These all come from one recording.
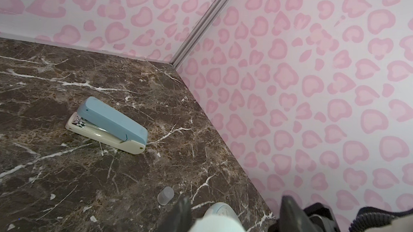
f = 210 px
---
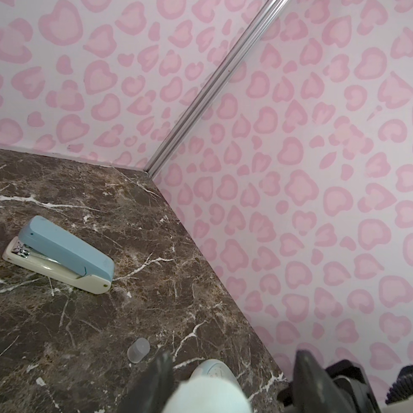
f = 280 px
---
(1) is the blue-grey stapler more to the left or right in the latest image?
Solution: left
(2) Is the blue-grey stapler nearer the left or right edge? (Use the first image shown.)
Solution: left
